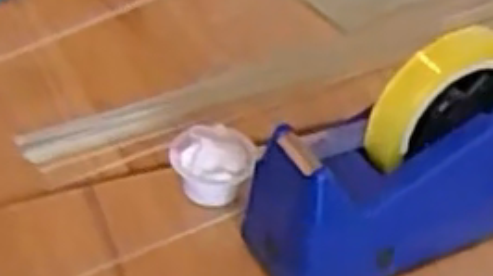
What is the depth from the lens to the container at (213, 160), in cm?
67.2
